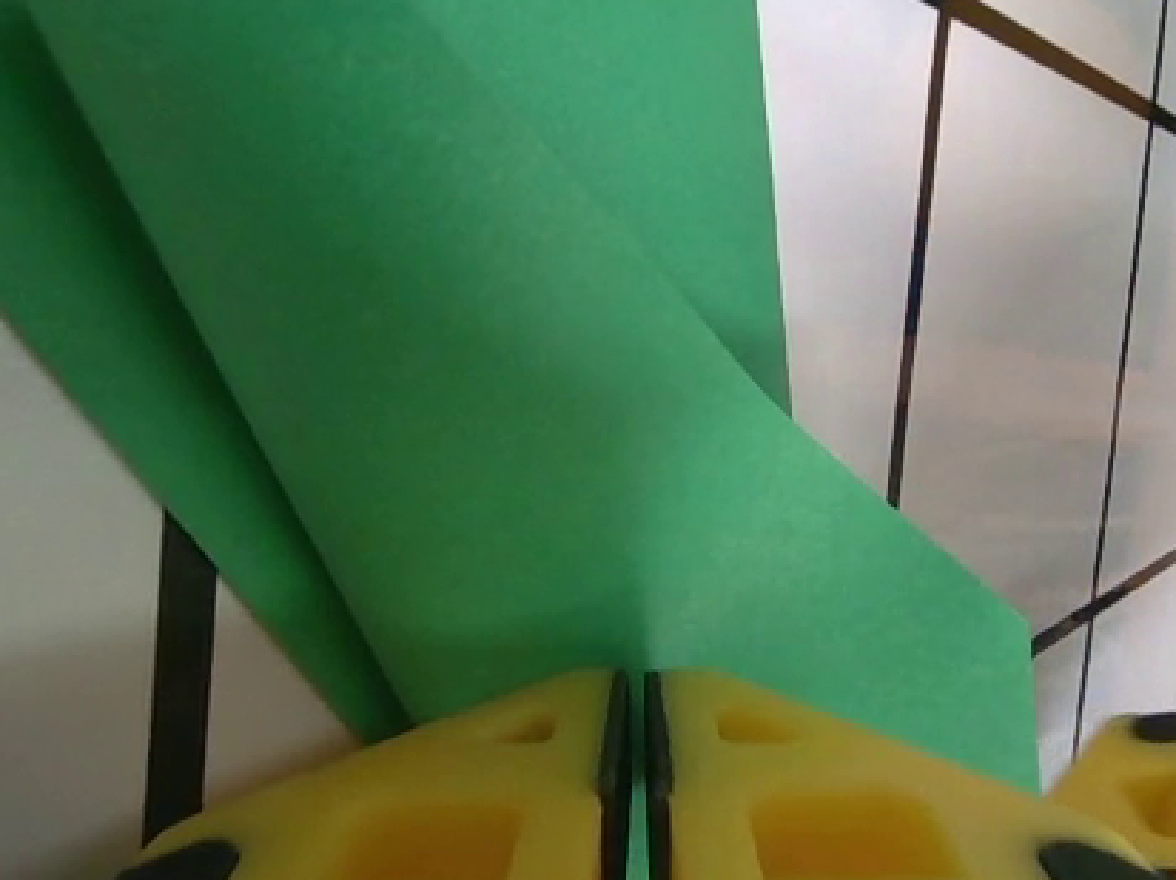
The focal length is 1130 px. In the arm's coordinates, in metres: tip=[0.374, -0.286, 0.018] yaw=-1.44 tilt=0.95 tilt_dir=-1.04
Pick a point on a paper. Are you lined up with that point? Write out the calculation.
Paper: pixel (428, 331)
Going straight down, the gripper lands at: (560, 689)
Error right in the picture ≈ -0.021 m
Error up in the picture ≈ 0.035 m
Picture right, in the arm's axes = (cos(yaw), sin(yaw)) = (cos(-1.44), sin(-1.44)) = (0.130, -0.991)
Picture up, in the arm's axes = (-sin(yaw), cos(yaw)) = (0.991, 0.130)
Move = error right * picture right + error up * picture up = -0.021 * (0.130, -0.991) + 0.035 * (0.991, 0.130) = (0.032, 0.025) m
Goal = tip + move = (0.374, -0.286) + (0.032, 0.025) = (0.406, -0.261) m
Length of the move = sqrt(0.032^2 + 0.025^2) = 0.041 m
Lined up (within 0.02 m)? 0.041 >= 0.02, so no
